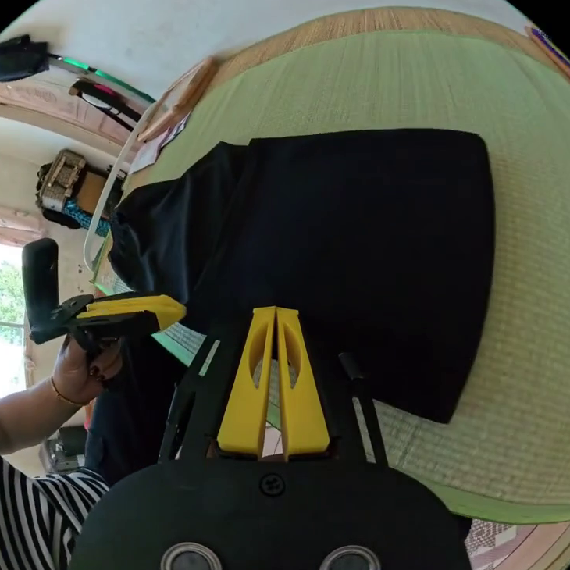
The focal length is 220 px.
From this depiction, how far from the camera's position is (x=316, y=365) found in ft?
0.265

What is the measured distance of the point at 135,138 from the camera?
688mm

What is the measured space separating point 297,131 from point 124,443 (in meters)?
0.536

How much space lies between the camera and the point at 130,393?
0.288 m

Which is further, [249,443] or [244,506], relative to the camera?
[249,443]

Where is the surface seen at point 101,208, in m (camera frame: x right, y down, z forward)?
(-0.720, -0.335, 0.665)

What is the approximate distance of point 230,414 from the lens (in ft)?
0.199

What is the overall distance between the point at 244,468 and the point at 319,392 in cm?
3.8

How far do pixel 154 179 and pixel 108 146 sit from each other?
1521 millimetres

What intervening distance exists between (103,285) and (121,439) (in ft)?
1.753

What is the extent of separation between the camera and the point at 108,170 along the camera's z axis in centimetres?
152.4

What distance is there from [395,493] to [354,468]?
0.044 feet

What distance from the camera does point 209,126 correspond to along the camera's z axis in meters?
0.418

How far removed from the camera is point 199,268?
0.237m

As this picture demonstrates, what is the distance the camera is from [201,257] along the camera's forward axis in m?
0.240

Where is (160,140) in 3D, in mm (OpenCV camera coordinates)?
(-402, -500, 578)

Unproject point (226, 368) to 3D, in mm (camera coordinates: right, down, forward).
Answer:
(-22, 31, 76)

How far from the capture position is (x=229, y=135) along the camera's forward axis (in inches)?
14.06

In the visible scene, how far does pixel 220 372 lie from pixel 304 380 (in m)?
0.032
